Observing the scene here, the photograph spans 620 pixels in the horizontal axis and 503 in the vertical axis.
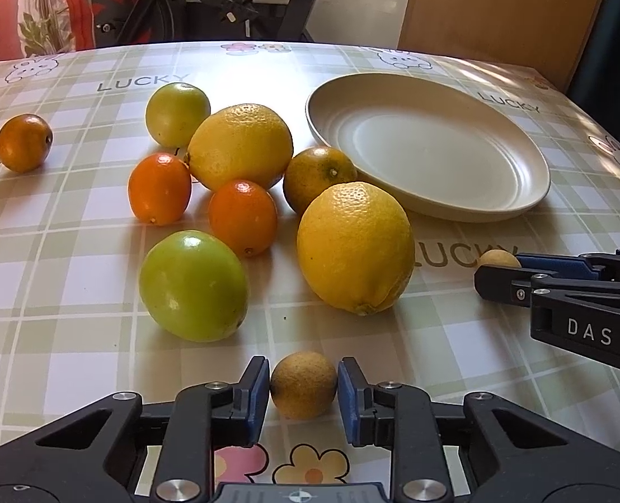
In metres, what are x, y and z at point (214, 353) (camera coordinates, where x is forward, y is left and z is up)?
(0.178, 0.042, -0.045)

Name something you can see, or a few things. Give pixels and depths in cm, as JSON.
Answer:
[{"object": "checked tablecloth", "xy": [2, 283], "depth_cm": 18.3}, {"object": "small round tan fruit", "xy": [303, 384], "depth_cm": 13.8}]

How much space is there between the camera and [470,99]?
0.35 meters

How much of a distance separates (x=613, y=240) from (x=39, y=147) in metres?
0.44

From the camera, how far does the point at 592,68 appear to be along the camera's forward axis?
0.53m

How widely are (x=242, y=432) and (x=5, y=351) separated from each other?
14.3 cm

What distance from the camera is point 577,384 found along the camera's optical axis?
186mm

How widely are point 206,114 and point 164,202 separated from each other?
0.09 metres

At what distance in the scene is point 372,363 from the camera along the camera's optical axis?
185mm

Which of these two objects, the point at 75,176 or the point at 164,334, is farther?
the point at 75,176

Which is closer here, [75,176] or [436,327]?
[436,327]

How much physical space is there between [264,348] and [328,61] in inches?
14.07

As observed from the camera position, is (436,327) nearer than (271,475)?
No

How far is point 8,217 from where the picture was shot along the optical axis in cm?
21.7

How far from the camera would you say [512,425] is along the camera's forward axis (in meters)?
0.08

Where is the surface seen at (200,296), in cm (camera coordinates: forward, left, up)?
(15.6, 4.2, -1.7)

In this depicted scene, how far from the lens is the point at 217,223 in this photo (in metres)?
0.20

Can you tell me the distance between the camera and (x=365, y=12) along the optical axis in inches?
46.38
